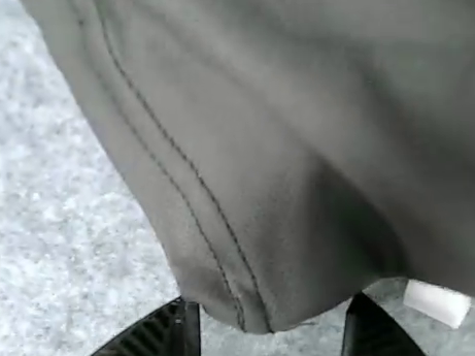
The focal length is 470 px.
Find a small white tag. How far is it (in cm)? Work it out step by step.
Pixel: (436, 302)
Edge pixels: (405, 290), (466, 314)
Size in pixels = √((466 - 405)² + (314 - 290)²) = 66 px
True size ≈ 1.8 cm
Distance = focal length · true size / size in pixels = 470 · 1.8 / 66 = 12.8 cm
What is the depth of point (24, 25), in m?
0.097
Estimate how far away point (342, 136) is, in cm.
9.8
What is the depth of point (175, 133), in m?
0.102
